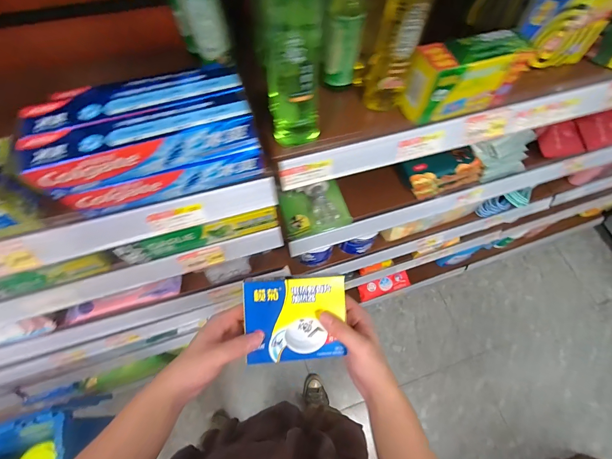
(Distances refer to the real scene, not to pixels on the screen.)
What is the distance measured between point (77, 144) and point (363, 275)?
0.998m

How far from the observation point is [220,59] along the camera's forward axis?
1.407 ft

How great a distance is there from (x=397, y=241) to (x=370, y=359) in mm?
562

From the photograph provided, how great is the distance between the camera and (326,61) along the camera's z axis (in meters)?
0.380

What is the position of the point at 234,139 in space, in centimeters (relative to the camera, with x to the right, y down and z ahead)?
(-7.4, -9.4, 32.2)

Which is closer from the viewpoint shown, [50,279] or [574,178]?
[50,279]

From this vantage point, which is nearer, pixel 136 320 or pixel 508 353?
pixel 136 320

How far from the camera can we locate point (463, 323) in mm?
1708

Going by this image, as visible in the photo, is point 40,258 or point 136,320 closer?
point 40,258

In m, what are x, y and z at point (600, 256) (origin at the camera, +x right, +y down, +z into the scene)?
(1.882, 0.170, 1.866)

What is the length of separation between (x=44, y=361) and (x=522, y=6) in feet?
3.893

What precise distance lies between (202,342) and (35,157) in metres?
0.250

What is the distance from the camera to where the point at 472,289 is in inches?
67.41

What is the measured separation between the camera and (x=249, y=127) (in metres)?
0.315

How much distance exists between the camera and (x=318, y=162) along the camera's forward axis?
0.373 m

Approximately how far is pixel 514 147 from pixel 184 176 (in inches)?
27.23

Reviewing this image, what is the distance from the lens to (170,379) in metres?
0.362

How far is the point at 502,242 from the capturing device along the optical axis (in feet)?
5.240

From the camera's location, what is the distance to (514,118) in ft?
1.386

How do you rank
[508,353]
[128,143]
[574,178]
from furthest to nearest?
[508,353], [574,178], [128,143]

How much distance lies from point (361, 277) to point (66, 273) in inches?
35.64

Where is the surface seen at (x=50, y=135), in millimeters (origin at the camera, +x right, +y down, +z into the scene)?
(-232, -85, 286)

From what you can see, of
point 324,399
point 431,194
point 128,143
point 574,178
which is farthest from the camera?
point 324,399
